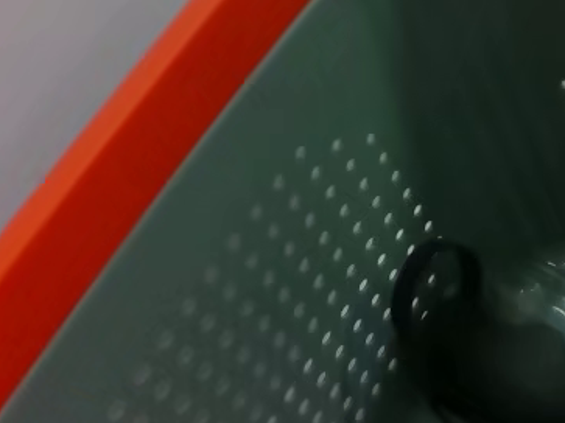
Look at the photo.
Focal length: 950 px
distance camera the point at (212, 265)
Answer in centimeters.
Roughly 21.9 cm from the viewpoint.

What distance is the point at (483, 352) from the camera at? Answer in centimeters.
The point at (483, 352) sits about 29.7 cm away.

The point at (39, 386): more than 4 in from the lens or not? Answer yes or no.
yes

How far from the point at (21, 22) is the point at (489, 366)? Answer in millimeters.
About 172 mm apart.

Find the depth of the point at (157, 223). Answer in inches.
8.0 in.

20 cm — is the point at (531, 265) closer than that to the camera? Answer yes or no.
no

